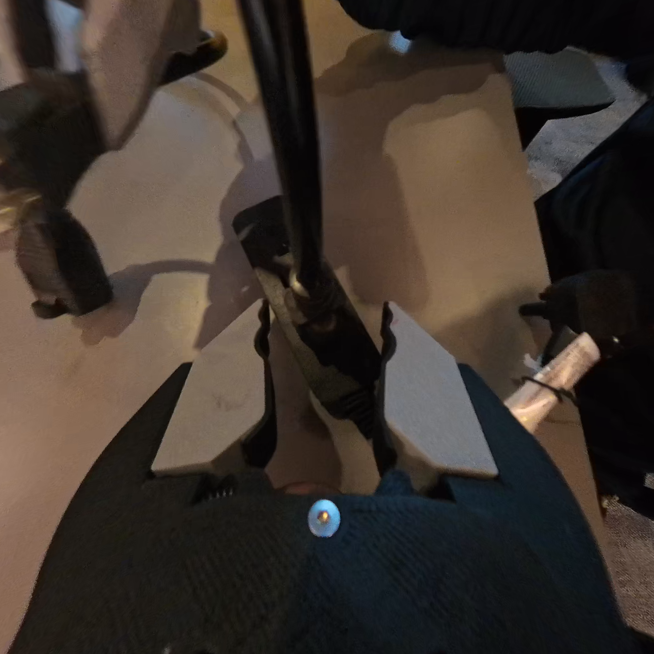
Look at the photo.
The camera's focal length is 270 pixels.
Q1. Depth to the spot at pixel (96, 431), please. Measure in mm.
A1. 142 mm

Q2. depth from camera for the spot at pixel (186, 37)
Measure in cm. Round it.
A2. 11 cm

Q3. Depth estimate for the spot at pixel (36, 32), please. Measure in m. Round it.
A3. 0.08 m

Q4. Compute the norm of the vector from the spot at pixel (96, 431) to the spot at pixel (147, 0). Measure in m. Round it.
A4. 0.17 m

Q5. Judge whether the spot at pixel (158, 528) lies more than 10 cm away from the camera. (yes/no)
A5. no

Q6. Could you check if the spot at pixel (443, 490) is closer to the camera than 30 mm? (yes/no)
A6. no

